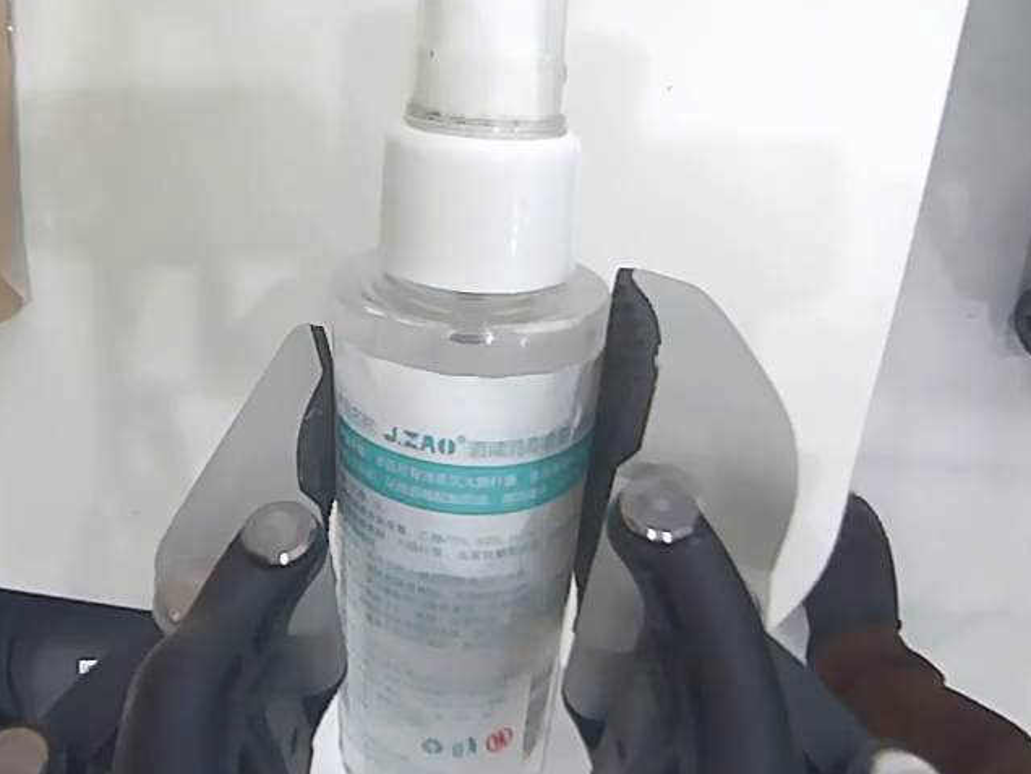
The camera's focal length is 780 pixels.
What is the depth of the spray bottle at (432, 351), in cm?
10.6
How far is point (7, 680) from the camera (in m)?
0.659
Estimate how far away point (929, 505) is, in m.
0.836
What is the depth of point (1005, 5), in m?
0.693
